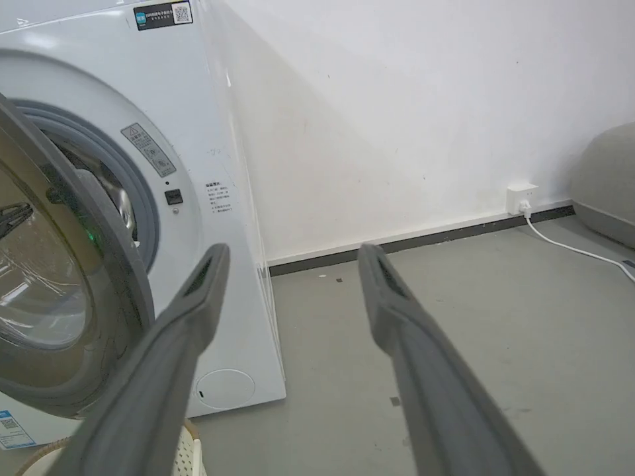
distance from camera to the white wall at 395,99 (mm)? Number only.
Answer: 968
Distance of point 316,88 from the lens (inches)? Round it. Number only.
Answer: 36
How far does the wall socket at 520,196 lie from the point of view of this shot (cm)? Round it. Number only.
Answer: 117
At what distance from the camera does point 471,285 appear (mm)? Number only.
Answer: 965
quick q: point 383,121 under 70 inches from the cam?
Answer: yes
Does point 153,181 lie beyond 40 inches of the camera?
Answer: no
